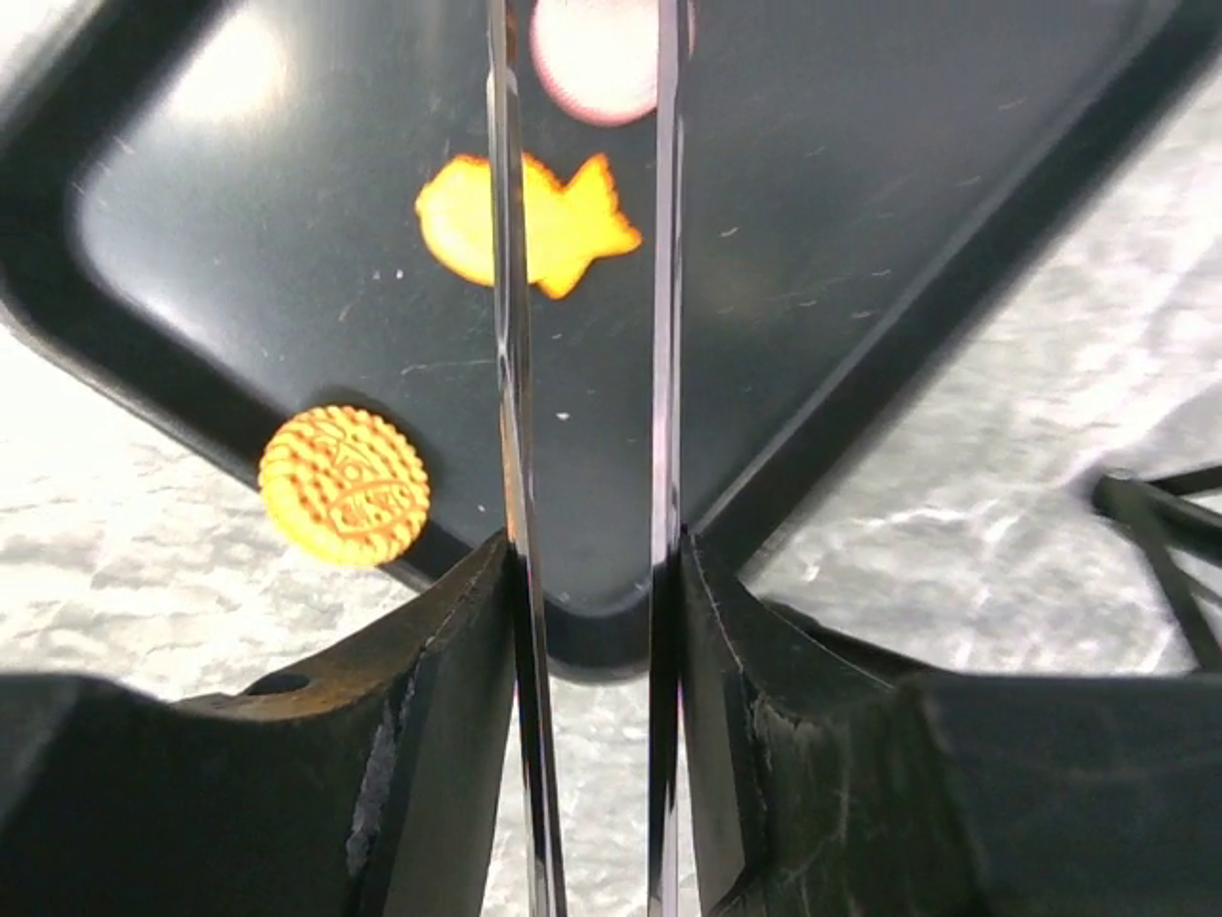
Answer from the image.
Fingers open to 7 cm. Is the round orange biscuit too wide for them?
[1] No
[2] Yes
[1] No
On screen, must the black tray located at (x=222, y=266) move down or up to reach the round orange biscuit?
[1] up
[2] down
[2] down
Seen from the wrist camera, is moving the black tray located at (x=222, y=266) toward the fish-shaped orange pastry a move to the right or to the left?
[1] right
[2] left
[1] right
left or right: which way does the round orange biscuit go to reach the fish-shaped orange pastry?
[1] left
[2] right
[2] right
